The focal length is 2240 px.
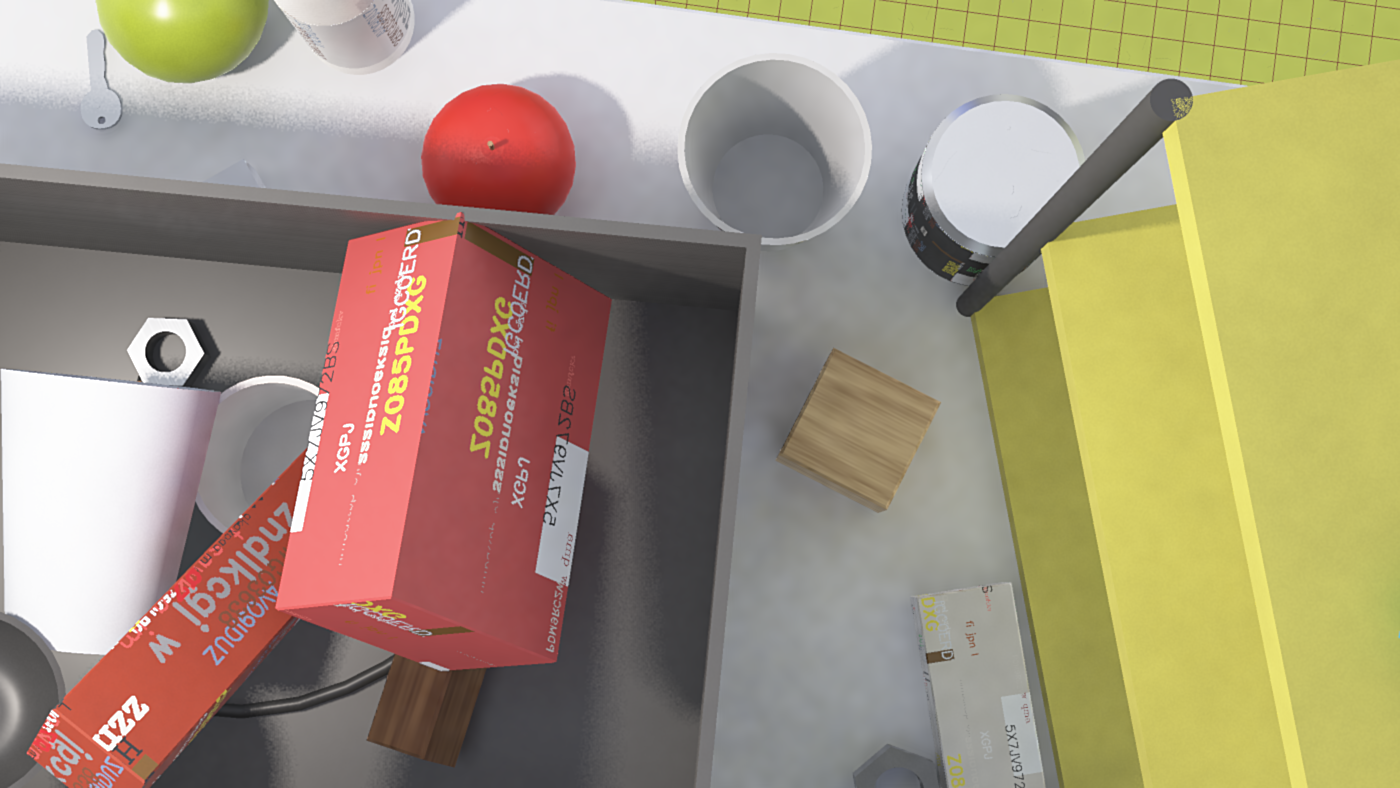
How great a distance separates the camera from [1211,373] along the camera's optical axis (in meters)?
0.63

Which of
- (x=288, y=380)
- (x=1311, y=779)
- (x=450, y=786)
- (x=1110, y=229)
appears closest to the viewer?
(x=1311, y=779)

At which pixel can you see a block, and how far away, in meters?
[858,431], 1.044 meters

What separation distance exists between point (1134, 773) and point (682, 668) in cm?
22.2

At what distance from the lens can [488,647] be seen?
34.84 inches

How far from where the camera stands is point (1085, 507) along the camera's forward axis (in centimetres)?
108.0

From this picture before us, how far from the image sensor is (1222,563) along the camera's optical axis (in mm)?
846

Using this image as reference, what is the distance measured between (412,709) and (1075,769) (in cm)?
31.5

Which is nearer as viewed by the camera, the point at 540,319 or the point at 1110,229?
the point at 1110,229

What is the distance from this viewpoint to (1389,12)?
2.01 metres

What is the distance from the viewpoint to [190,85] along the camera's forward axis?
1.11 metres

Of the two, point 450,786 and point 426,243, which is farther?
point 450,786

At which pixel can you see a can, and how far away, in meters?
[985,181], 0.999 meters

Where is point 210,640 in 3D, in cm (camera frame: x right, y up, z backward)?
(-19.0, -9.6, -87.1)

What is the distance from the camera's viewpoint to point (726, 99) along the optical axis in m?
1.04

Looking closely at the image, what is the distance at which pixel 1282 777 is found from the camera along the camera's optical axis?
83.9 cm

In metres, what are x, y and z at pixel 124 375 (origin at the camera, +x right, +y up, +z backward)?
(-0.282, 0.009, -1.100)

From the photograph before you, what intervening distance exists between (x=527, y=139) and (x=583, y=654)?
0.820ft

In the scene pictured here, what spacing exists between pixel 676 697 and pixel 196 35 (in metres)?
0.39
